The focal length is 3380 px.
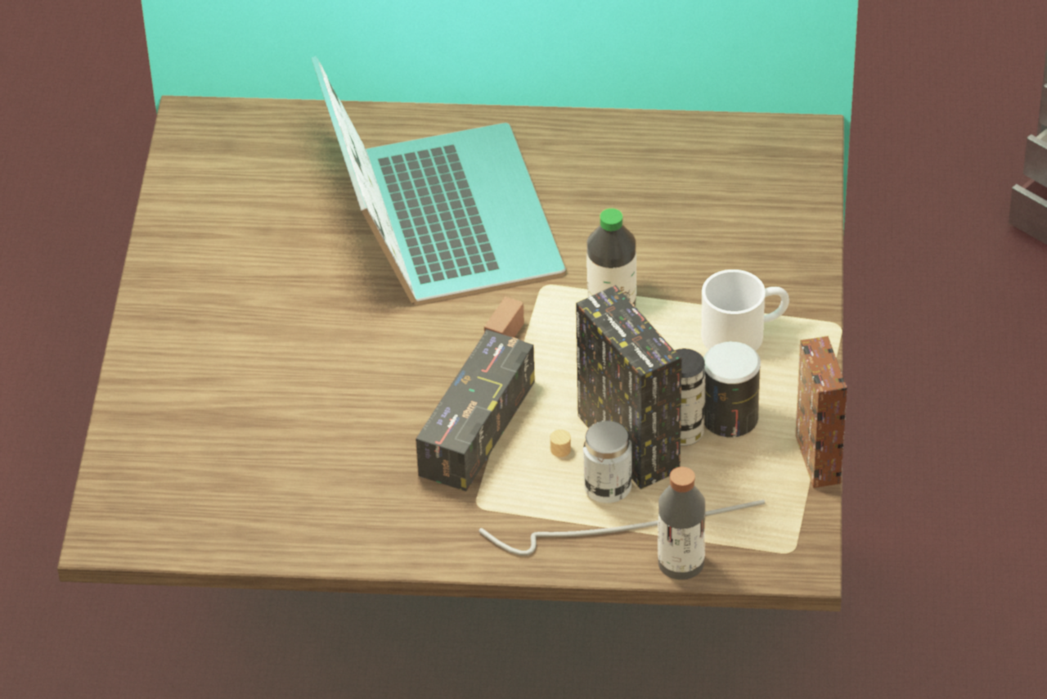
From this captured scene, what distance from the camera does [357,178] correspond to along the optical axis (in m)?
4.467

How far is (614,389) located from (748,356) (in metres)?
0.190

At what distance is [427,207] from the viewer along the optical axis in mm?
4683

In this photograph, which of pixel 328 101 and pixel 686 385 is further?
pixel 328 101

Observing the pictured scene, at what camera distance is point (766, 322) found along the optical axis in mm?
4526

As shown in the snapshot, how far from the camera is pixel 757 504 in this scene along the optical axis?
4.291m

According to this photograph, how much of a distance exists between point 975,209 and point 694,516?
2.033 meters

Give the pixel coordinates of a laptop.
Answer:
(449, 208)

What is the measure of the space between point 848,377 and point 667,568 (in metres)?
1.594

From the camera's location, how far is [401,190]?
471.0cm

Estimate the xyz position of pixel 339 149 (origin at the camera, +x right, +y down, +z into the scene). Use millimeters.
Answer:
(-260, -284, 4791)

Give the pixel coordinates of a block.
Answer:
(507, 317)

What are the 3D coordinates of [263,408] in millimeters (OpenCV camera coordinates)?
(-341, 77, 4437)

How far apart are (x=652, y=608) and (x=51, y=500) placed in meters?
1.016

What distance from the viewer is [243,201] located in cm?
471.9

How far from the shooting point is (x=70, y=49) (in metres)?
6.392

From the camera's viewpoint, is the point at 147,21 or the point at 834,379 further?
the point at 147,21

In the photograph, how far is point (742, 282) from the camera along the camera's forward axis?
4.488 m
